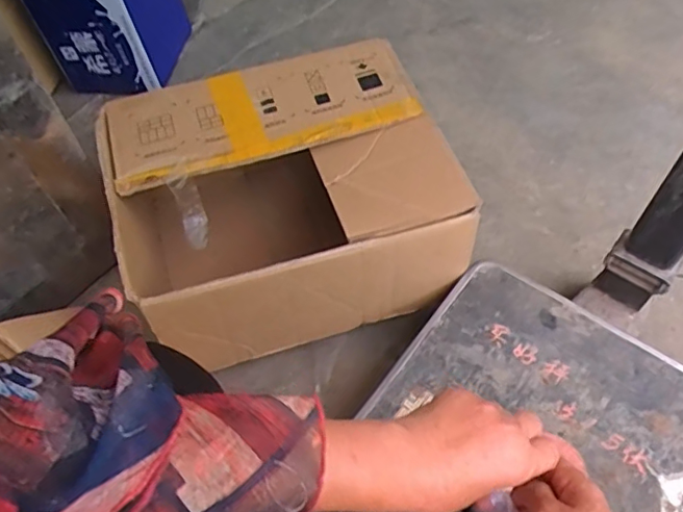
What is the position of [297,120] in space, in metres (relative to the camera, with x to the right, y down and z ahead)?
(-0.054, -0.165, 0.703)

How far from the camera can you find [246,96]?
2.346 ft

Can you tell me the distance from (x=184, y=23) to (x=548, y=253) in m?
0.705

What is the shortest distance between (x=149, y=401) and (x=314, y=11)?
3.229 ft

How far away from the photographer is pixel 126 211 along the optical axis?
677 mm

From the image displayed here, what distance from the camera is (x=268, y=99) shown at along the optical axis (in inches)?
28.19

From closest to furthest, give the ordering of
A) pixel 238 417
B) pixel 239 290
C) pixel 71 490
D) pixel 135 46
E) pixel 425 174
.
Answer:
pixel 71 490 → pixel 238 417 → pixel 239 290 → pixel 425 174 → pixel 135 46

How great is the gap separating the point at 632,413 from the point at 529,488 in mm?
273

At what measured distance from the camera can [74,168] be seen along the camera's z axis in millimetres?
726

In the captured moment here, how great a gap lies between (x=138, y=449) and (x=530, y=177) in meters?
0.778

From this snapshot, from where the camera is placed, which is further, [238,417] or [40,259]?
[40,259]

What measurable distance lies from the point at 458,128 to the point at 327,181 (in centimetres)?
36.9

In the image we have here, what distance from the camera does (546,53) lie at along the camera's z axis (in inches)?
40.49

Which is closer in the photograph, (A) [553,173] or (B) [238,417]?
(B) [238,417]

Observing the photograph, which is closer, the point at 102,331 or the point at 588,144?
the point at 102,331

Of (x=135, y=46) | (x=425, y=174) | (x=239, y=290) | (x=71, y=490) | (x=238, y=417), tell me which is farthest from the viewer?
(x=135, y=46)

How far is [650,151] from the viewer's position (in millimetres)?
922

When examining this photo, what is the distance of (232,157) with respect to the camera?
67.5 centimetres

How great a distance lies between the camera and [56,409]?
0.241 m

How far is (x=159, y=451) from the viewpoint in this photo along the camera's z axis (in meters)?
0.262

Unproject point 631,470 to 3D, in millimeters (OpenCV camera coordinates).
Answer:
(288, 213, 579)

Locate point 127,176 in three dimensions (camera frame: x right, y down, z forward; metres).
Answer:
(-0.244, -0.091, 0.660)

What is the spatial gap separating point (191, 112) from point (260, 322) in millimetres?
269
